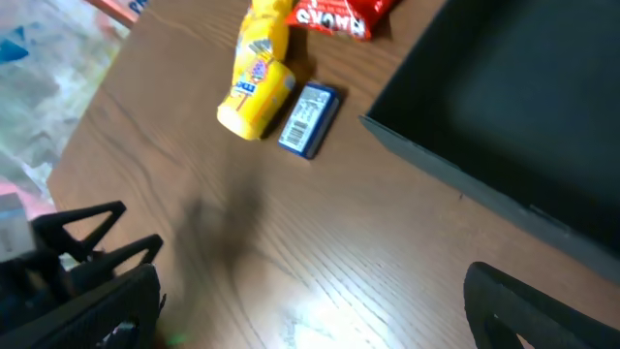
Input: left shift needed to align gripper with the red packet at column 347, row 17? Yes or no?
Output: no
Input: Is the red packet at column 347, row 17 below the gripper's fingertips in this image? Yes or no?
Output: no
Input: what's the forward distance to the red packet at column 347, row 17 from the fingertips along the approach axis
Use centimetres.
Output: 28.3 cm
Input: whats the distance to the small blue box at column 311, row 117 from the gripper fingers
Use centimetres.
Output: 25.0 cm
